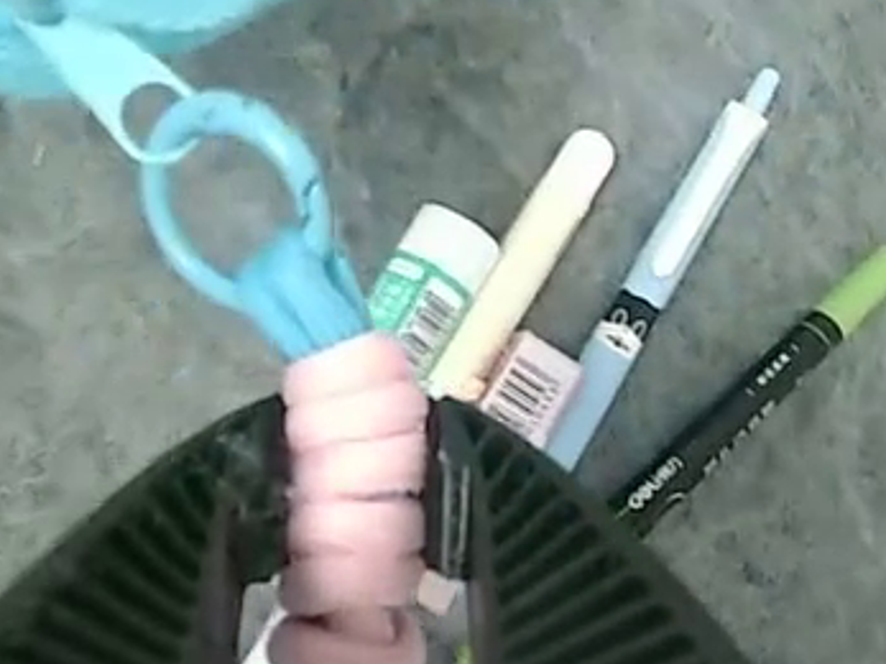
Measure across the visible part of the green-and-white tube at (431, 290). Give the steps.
True size ≈ 1.9 cm
Opposite edges: (386, 262), (464, 310)
Apparent size = sqrt((464 - 386)^2 + (310 - 262)^2) = 92 px
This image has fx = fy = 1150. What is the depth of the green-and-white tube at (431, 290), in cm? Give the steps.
Depth = focal length * true size / apparent size = 1150 * 1.9 / 92 = 23.8 cm
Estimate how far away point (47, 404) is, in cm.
23.0
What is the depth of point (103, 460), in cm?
23.1
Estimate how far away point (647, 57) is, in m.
0.27
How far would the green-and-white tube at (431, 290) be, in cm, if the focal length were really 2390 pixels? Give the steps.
Depth = focal length * true size / apparent size = 2390 * 1.9 / 92 = 49.4 cm
